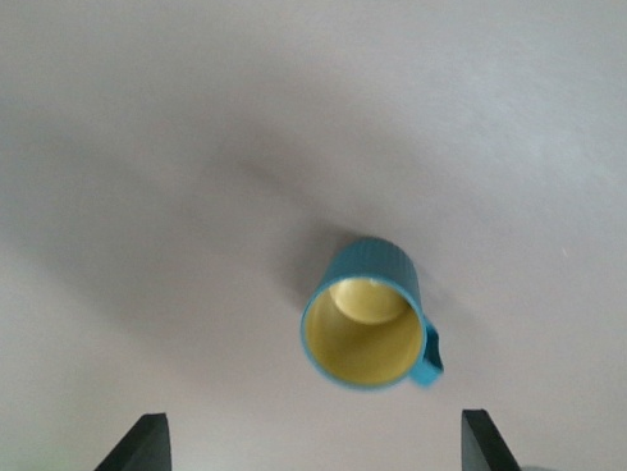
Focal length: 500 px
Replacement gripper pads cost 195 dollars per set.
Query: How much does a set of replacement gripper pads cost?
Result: 195 dollars
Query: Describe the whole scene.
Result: A mug that is blue outside and yellow inside is on a plain, light grey surface, with its handle toward the lower right. Soft shadows spread across the surface to the upper left of it. The dark tips of a gripper poke in at the bottom of the photo.
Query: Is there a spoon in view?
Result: No, there isn't.
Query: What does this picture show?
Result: A blue mug with a yellow inside sits on a plain pale surface, with two dark gripper fingertips at the bottom edge.
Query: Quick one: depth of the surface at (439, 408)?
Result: It's roughly 17 in from the lens.
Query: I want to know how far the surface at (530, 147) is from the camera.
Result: 14 in.
